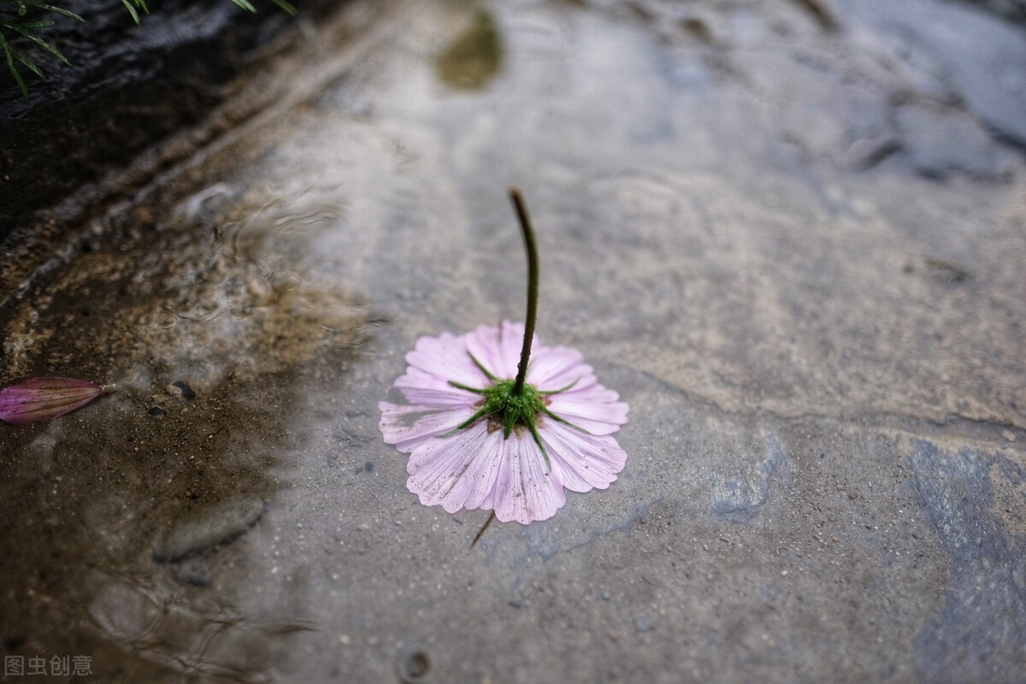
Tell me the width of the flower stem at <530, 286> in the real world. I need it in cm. approximately 0.2 centimeters
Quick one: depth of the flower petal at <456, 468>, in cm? approximately 29.7 centimeters
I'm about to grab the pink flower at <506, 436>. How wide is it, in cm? approximately 7.0 centimeters
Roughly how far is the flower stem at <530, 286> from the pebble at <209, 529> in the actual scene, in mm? approximately 105 millimeters
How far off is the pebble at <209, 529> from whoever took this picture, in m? approximately 0.281 meters
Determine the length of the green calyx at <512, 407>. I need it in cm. approximately 4.1 centimeters
